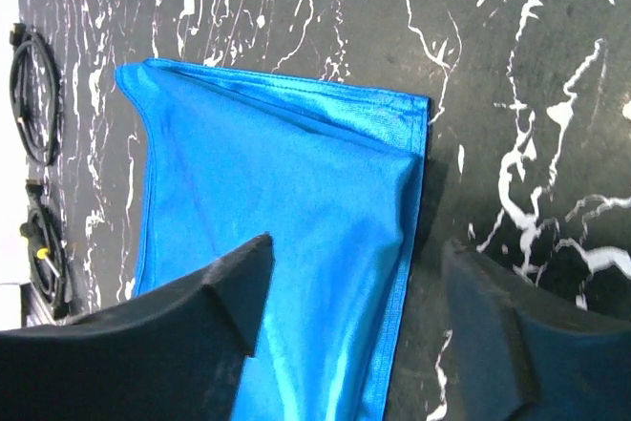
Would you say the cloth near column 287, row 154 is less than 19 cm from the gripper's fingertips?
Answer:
Yes.
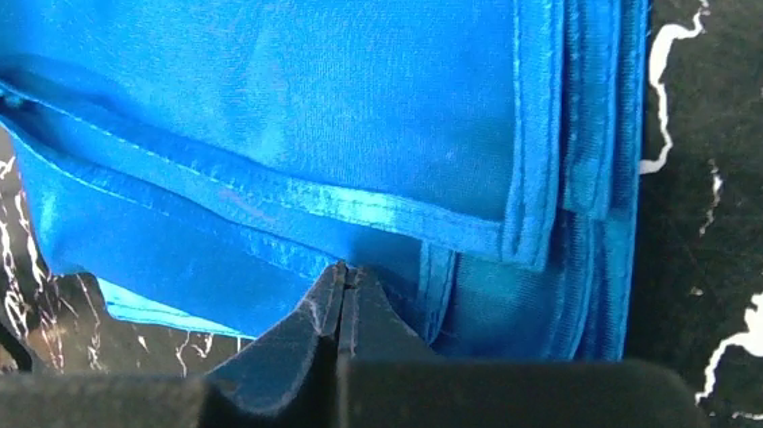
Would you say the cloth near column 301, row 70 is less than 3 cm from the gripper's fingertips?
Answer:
No.
